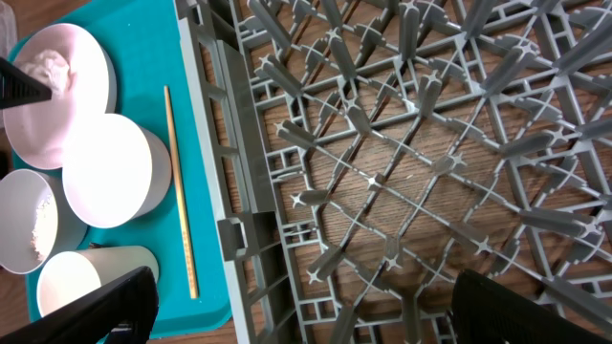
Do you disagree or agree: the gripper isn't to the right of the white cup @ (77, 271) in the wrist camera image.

disagree

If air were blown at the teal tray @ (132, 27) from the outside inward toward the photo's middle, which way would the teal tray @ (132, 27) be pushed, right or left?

right

